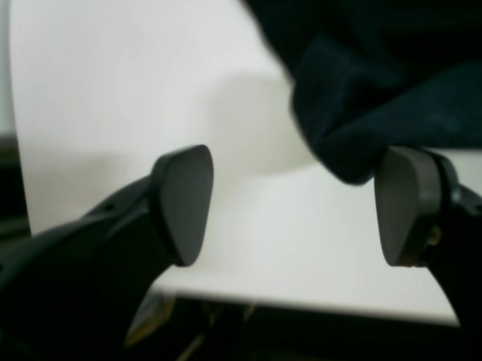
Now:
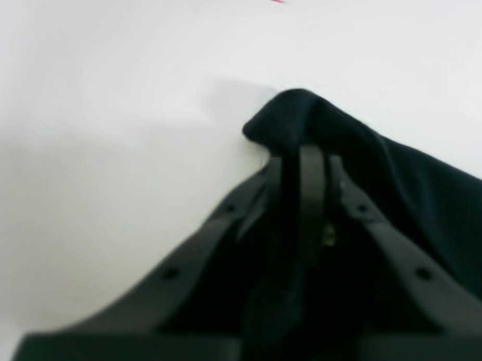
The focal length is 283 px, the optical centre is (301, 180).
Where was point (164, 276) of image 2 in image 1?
on the gripper
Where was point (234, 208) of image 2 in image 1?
on the gripper
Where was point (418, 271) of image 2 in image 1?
on the gripper
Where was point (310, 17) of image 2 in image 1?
out of view
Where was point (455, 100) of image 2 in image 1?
out of view
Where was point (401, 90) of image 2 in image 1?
out of view
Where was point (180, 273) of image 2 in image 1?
on the gripper
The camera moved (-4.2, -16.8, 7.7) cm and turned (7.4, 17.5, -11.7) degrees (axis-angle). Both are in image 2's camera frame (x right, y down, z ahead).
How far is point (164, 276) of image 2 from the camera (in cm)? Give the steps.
In image 1: it moves with the camera, so can't triangulate
Estimated depth: about 6.2 cm
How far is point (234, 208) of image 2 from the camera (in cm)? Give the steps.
In image 1: it moves with the camera, so can't triangulate
Estimated depth: about 8.7 cm
